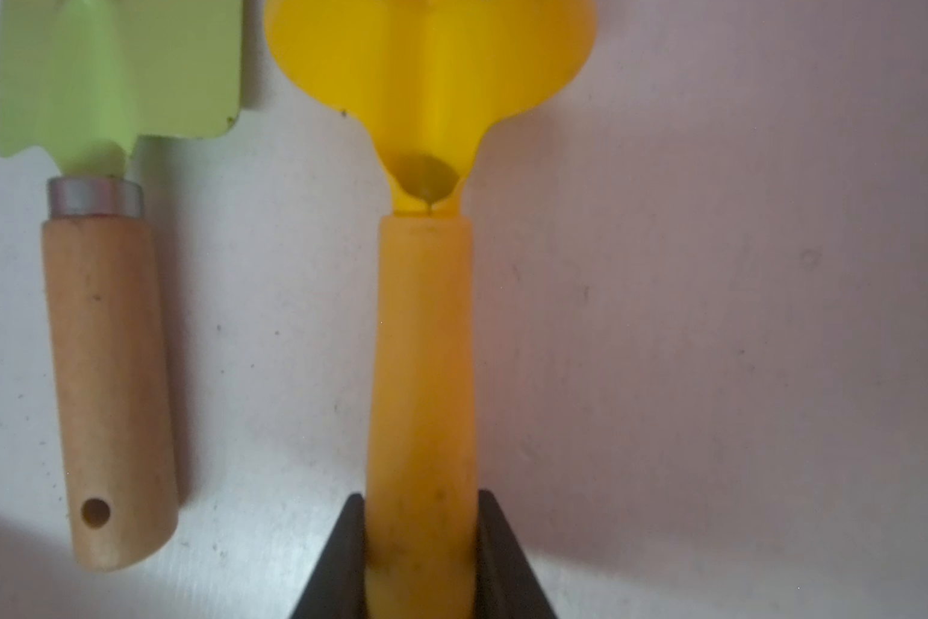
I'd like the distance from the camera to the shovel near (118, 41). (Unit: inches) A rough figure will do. 4 in
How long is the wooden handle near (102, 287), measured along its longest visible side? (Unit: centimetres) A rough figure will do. 8 cm
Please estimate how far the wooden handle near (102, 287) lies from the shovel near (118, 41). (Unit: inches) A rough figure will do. 2 in
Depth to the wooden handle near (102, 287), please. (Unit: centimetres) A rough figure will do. 9 cm
